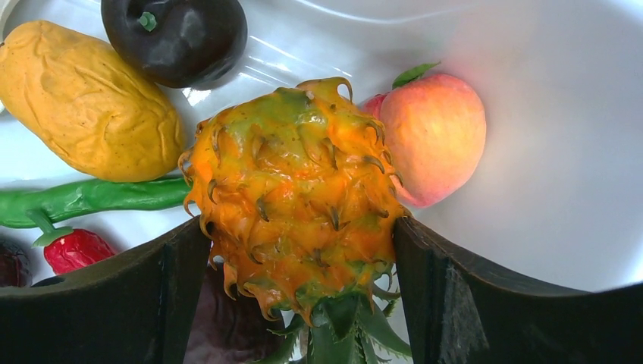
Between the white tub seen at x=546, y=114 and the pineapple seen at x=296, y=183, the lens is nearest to the pineapple.
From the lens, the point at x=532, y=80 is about 143 millimetres away.
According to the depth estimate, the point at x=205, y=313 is 184 millimetres from the camera.
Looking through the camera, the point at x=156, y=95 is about 169 millimetres away.
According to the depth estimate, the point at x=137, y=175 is 173 millimetres from the camera.
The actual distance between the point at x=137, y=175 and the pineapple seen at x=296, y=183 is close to 104 millimetres.
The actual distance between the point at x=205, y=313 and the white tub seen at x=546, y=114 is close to 202 millimetres.
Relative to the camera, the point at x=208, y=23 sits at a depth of 146 millimetres.
